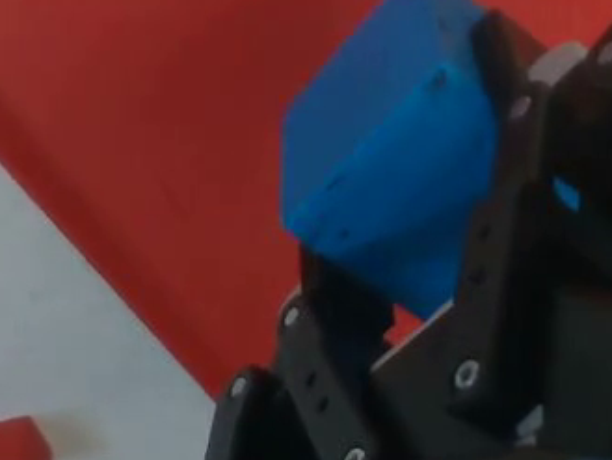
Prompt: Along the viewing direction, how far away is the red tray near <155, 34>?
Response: The depth is 37.7 centimeters.

